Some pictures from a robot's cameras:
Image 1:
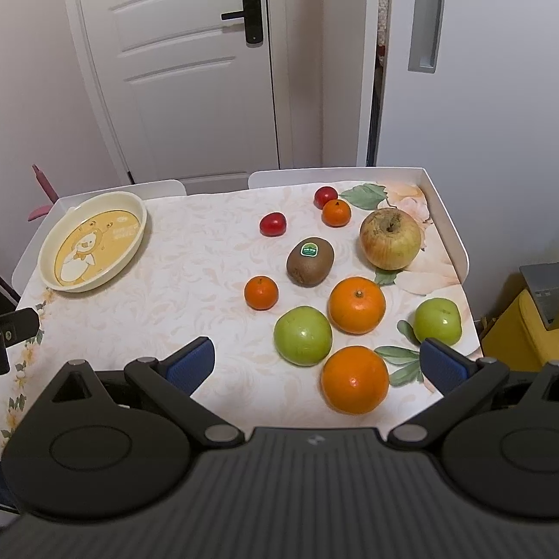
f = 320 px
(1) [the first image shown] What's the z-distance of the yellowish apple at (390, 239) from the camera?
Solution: Approximately 34.6 cm.
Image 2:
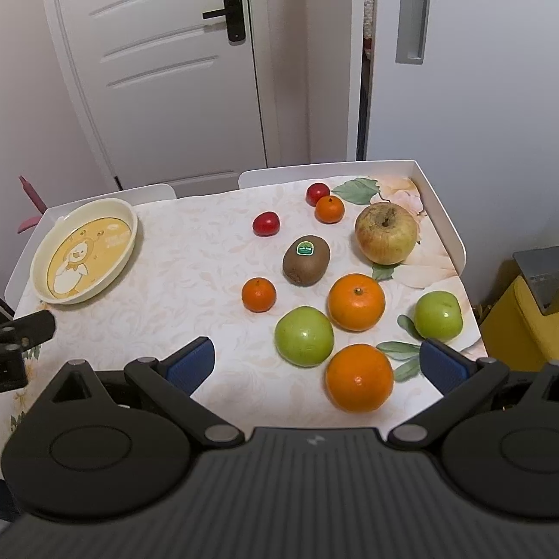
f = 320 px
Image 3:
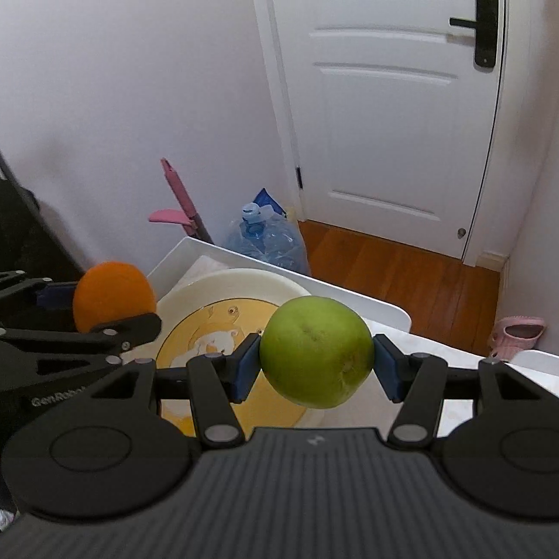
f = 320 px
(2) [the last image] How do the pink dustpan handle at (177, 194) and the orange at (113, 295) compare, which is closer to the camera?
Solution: The orange.
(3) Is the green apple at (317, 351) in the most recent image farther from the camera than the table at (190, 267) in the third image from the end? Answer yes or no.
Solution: No.
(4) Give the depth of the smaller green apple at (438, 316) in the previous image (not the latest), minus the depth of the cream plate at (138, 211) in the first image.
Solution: -14.8 cm.
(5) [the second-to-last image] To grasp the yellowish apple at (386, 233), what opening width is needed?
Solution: Approximately 7.3 cm.
